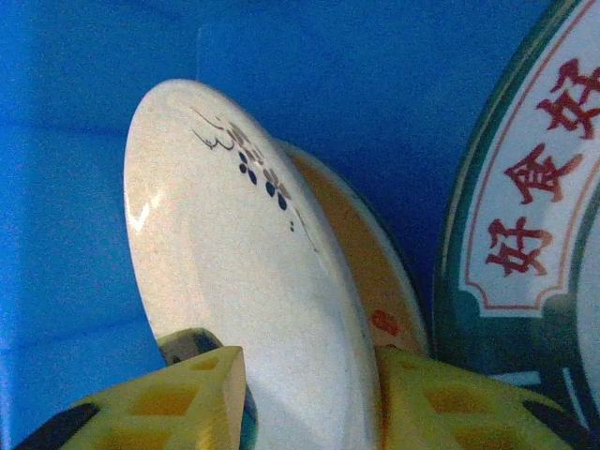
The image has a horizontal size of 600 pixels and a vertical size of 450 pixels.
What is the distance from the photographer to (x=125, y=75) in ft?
0.530

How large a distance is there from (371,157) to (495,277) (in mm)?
62

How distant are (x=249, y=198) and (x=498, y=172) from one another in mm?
82

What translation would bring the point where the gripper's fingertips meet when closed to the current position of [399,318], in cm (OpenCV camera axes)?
(2.5, -1.0, 0.6)

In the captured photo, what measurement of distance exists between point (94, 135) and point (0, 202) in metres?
0.045

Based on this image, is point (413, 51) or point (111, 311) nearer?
point (413, 51)

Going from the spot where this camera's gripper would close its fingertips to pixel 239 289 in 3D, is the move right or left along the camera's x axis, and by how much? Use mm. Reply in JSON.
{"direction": "left", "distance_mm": 27}

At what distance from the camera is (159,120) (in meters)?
0.130

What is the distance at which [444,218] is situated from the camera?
0.088m

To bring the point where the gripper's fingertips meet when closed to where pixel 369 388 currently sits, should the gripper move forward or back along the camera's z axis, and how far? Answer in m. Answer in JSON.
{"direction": "back", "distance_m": 0.020}

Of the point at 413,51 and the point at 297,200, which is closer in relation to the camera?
the point at 297,200

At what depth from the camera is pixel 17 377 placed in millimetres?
156

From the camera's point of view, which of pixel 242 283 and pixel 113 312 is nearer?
pixel 242 283

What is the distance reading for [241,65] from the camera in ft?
0.547

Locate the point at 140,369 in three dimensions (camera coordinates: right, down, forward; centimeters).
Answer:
(-8.5, 7.5, 19.2)

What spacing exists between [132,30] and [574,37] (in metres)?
0.161

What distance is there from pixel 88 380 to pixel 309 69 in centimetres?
17.5

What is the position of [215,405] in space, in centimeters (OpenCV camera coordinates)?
(-1.5, 3.2, 6.5)

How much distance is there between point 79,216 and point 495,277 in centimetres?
16.4

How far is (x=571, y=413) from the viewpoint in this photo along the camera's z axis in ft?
0.250

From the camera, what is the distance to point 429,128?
113 mm

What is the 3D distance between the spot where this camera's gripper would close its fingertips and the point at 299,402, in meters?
0.056

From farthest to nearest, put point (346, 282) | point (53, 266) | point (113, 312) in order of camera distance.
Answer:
point (113, 312) > point (53, 266) > point (346, 282)

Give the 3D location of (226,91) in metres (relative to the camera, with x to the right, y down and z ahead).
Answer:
(-0.036, -0.066, 0.176)

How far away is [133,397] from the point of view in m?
0.066

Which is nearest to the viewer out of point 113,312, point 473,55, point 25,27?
point 473,55

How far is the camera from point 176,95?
0.113 m
